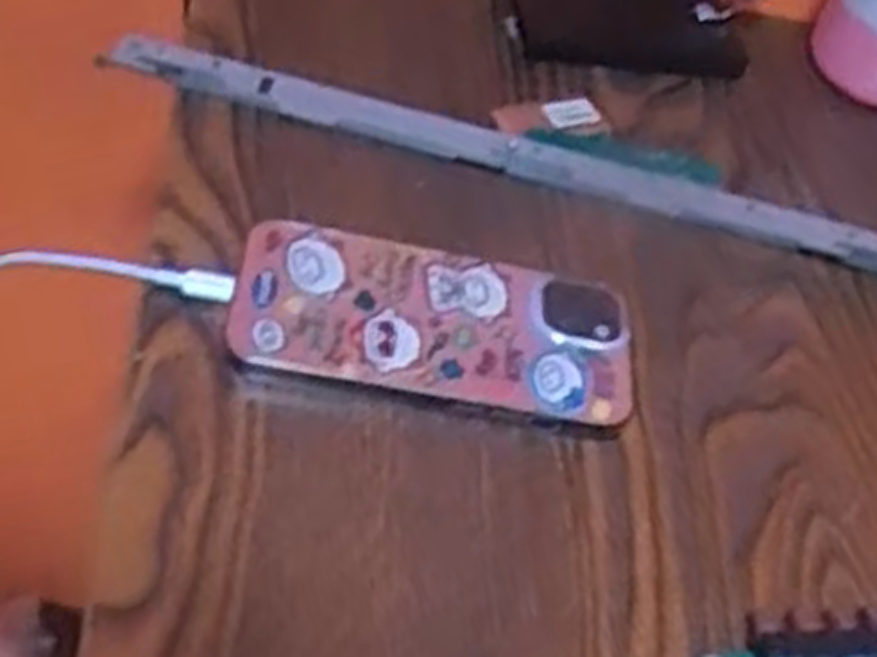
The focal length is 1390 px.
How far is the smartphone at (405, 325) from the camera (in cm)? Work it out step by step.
Opposite edges: (235, 286), (631, 363)
Physical size parallel to the image plane ≈ 14.8 cm
Size in pixels = √((631 − 235)² + (363 − 286)²) = 403 px
Depth = focal length × physical size / size in pixels = 1390 × 14.8 / 403 = 51.0 cm
